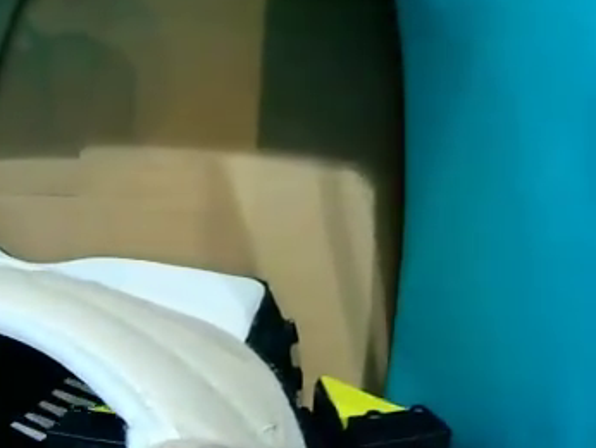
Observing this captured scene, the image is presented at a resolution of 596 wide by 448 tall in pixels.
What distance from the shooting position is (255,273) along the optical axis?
147 millimetres

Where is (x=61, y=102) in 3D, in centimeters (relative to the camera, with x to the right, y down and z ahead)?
(-10.9, -5.9, 13.8)

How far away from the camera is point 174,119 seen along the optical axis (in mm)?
146

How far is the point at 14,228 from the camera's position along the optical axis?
0.129 meters

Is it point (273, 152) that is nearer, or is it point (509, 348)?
point (509, 348)

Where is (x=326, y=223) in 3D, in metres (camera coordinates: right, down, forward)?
(0.012, 0.000, 0.154)

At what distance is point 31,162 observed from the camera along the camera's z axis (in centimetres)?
13.3

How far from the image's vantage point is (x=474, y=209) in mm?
108

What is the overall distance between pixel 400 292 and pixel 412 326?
2.0cm

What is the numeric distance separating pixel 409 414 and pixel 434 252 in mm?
63

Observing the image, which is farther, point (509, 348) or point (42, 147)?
point (42, 147)

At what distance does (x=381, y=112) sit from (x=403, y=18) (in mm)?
54

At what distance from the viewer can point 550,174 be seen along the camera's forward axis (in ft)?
0.245

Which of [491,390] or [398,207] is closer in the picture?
[491,390]

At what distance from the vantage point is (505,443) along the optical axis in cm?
7.3

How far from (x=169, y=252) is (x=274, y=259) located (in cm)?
4.3

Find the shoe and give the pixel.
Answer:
(95, 331)

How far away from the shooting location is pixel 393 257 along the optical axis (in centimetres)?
15.8
